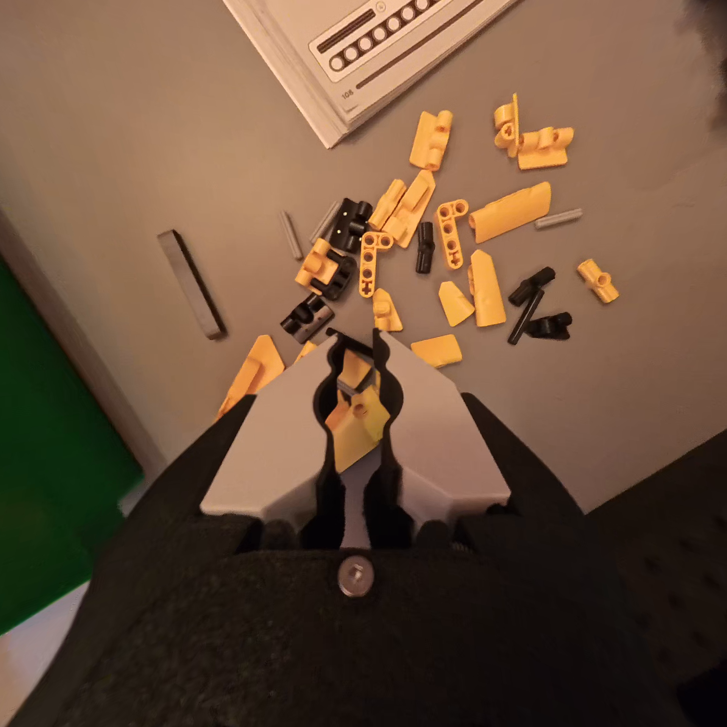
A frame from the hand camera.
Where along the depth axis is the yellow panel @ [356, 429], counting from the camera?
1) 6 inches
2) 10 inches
1
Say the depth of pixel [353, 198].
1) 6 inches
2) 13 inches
1
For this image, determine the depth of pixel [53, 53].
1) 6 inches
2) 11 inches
1
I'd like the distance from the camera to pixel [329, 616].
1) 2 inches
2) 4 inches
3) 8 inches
1
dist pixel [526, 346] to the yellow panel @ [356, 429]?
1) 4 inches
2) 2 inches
1
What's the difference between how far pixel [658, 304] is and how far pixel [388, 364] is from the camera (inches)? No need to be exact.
2 inches
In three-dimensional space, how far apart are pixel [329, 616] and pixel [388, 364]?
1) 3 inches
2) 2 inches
1
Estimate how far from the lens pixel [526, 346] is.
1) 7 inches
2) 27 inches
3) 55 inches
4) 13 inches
1
